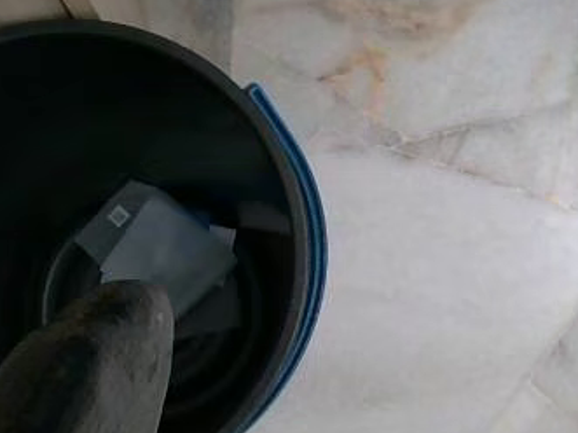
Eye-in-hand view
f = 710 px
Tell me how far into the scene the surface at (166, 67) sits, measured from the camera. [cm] 42.0 centimetres.
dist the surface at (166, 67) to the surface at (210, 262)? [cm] 26.3 centimetres.
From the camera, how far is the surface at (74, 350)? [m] 0.071 metres.
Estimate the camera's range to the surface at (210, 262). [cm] 64.8 centimetres.
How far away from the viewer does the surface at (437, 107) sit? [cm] 69.9 centimetres.
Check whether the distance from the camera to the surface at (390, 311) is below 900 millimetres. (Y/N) Y.
